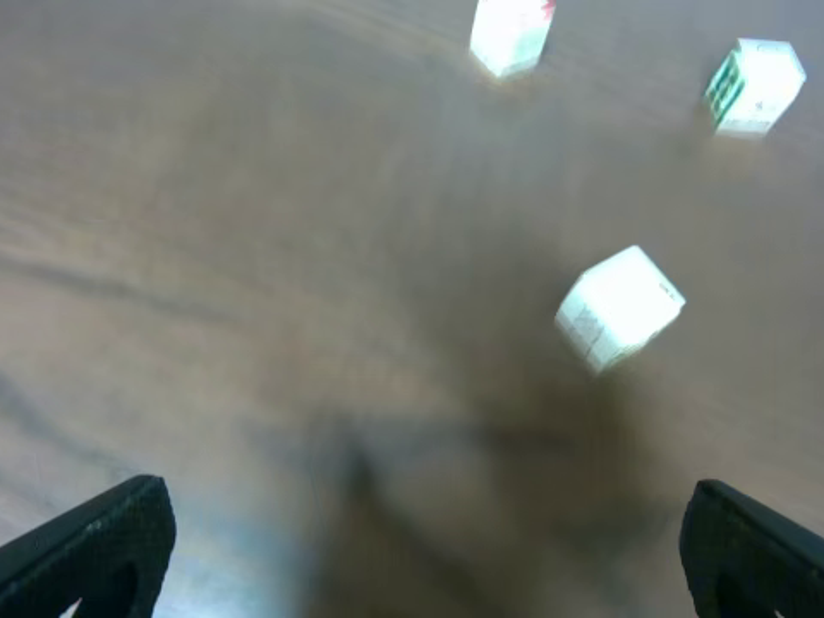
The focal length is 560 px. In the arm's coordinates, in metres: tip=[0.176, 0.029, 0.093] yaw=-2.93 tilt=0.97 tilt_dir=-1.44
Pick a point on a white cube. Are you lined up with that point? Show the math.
White cube: at (622, 302)
Going straight down, the gripper lands at: (382, 560)
Error right in the picture ≈ 0.086 m
Error up in the picture ≈ 0.089 m
Picture right, in the arm's axes = (cos(yaw), sin(yaw)) = (cos(-2.93), sin(-2.93)) = (-0.978, -0.210)
Picture up, in the arm's axes = (-sin(yaw), cos(yaw)) = (0.210, -0.978)
Move = error right · picture right + error up · picture up = 0.086 · (-0.978, -0.210) + 0.089 · (0.210, -0.978) = (-0.065, -0.105) m
New position = tip + move = (0.176, 0.029) + (-0.065, -0.105) = (0.111, -0.076) m
Distance to move = √((-0.065)² + (-0.105)²) = 0.123 m
Lined up (within 0.02 m)? 0.123 ≥ 0.02, so no
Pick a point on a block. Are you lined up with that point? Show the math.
Block: at (505, 31)
Going straight down, the gripper lands at: (382, 560)
Error right in the picture ≈ 0.052 m
Error up in the picture ≈ 0.252 m
Picture right, in the arm's axes = (cos(yaw), sin(yaw)) = (cos(-2.93), sin(-2.93)) = (-0.978, -0.210)
Picture up, in the arm's axes = (-sin(yaw), cos(yaw)) = (0.210, -0.978)
Move = error right · picture right + error up · picture up = 0.052 · (-0.978, -0.210) + 0.252 · (0.210, -0.978) = (0.002, -0.257) m
New position = tip + move = (0.176, 0.029) + (0.002, -0.257) = (0.178, -0.228) m
Distance to move = √(0.002² + (-0.257)²) = 0.257 m
Lined up (within 0.02 m)? 0.257 ≥ 0.02, so no
